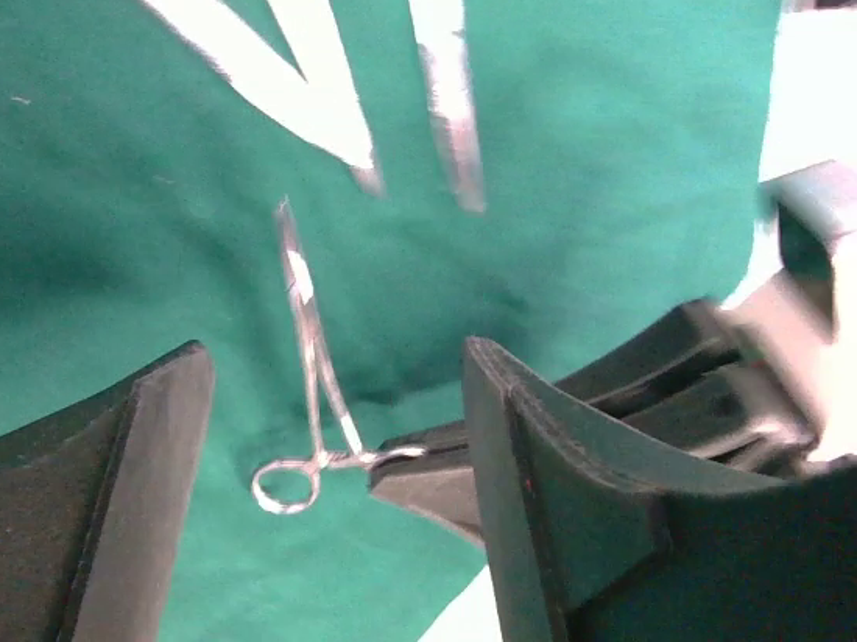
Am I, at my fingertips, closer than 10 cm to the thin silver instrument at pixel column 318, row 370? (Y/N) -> Y
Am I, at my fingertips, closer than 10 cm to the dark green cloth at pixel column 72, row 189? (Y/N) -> Y
